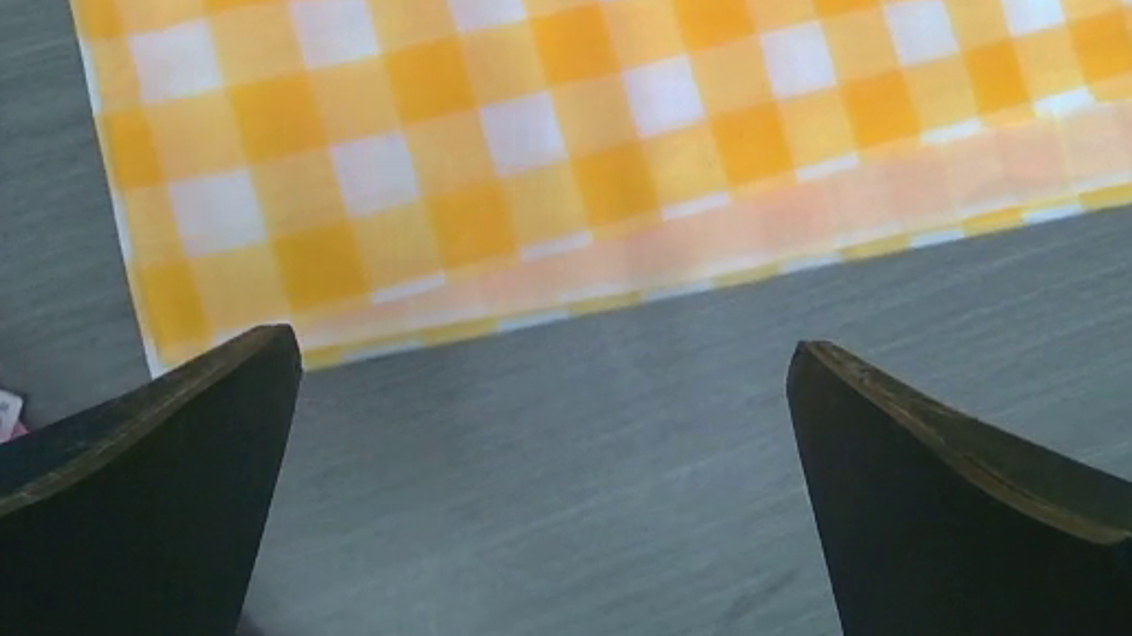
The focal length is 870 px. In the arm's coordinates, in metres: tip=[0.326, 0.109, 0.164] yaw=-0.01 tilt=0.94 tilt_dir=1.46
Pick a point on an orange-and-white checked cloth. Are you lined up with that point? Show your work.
Orange-and-white checked cloth: at (485, 31)
Going straight down, the gripper lands at: (489, 333)
Offset right in the image ≈ -0.002 m
Offset up in the image ≈ 0.103 m
Image right, in the arm's axes = (cos(yaw), sin(yaw)) = (cos(-0.01), sin(-0.01)) = (1.000, -0.010)
Image up, in the arm's axes = (-sin(yaw), cos(yaw)) = (0.010, 1.000)
Move = offset right × image right + offset up × image up = -0.002 × (1.000, -0.010) + 0.103 × (0.010, 1.000) = (-0.001, 0.103) m
Goal = tip + move = (0.326, 0.109) + (-0.001, 0.103) = (0.325, 0.212) m
Distance to move = √((-0.001)² + 0.103²) = 0.103 m
Lined up (within 0.02 m)? 0.103 ≥ 0.02, so no
